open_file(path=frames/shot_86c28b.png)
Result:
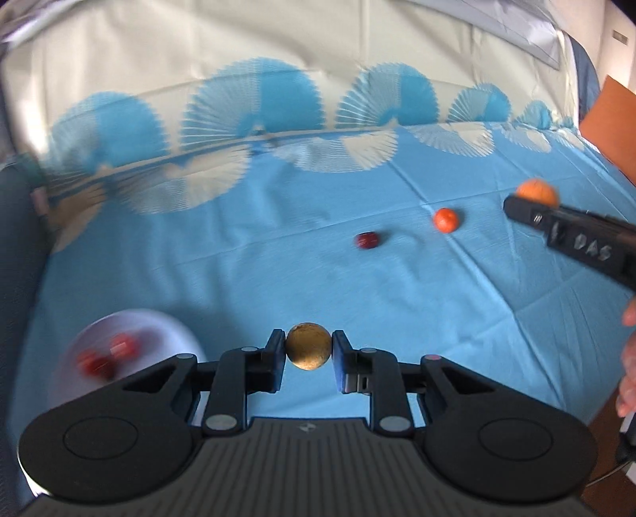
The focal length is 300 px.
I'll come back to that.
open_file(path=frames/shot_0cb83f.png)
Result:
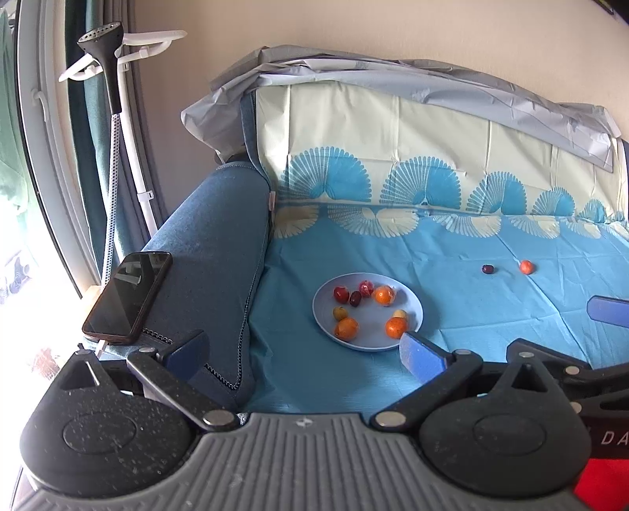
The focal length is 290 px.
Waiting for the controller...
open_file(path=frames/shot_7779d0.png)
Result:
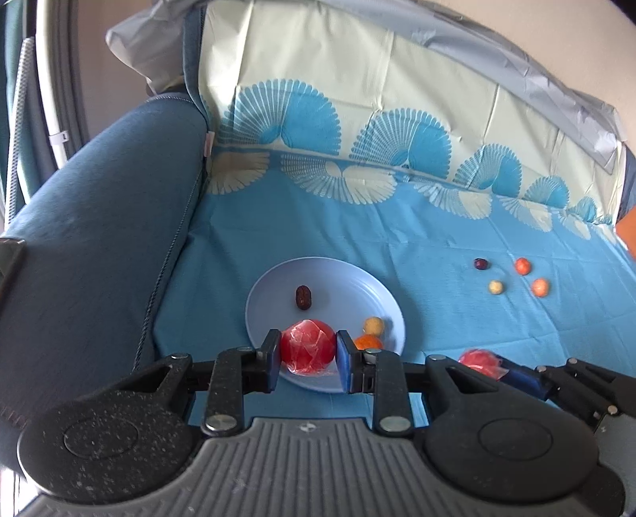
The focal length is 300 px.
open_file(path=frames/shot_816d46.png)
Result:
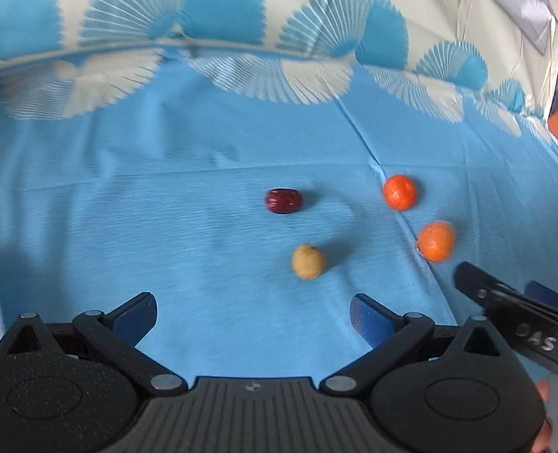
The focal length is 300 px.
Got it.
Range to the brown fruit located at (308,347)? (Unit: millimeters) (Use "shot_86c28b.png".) 131
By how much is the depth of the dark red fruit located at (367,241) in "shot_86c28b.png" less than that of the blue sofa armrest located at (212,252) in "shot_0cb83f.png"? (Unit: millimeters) 69
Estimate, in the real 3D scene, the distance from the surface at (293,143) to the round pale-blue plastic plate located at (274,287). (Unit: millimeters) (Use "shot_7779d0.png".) 372
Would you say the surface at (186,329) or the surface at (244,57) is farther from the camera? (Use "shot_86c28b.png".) surface at (244,57)
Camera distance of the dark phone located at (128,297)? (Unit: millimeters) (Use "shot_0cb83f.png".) 306
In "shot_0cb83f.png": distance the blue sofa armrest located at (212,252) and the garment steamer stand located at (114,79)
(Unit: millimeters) 591
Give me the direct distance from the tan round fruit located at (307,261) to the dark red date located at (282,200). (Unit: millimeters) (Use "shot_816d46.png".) 59
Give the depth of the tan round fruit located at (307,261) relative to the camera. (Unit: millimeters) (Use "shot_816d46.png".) 217
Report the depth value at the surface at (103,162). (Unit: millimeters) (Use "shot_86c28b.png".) 429
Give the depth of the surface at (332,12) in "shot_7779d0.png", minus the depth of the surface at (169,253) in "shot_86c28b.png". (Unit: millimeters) 73
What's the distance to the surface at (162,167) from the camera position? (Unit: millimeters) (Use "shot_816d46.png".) 257
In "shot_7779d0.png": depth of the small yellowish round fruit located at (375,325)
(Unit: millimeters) 358
